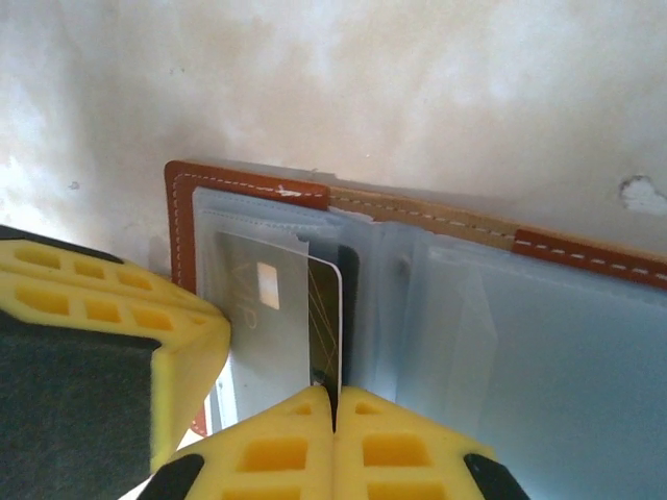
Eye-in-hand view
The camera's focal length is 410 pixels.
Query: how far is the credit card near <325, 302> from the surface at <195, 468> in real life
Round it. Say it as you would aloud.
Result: two inches
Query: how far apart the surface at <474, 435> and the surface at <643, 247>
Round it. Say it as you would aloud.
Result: two inches
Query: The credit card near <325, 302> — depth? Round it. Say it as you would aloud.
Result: four inches
